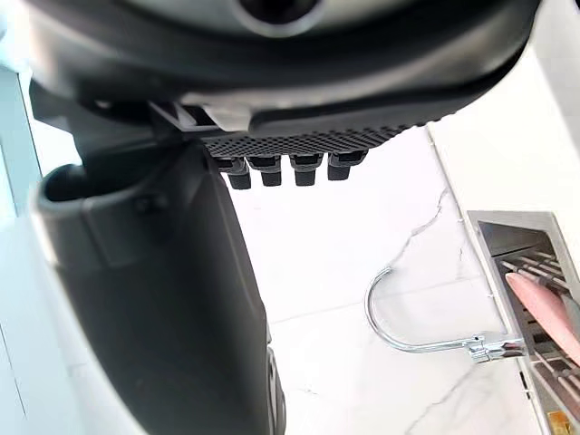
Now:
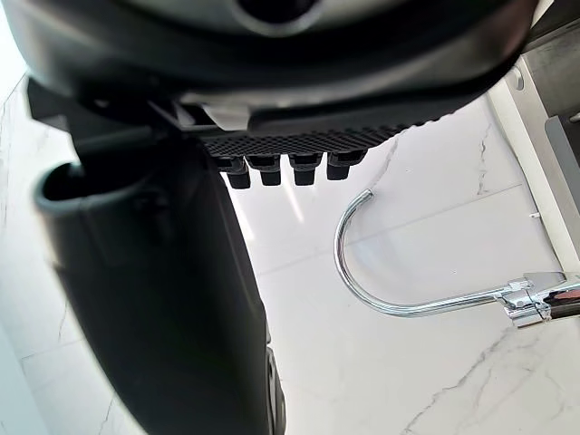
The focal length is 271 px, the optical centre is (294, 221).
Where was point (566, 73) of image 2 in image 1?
[487, 222]
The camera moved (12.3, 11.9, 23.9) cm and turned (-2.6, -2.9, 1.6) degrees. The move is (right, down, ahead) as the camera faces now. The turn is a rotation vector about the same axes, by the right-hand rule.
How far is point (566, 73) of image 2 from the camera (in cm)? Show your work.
Match in image 1: (487, 222)
Lens distortion: too large to triangulate
Estimated depth ≈ 26.8 cm
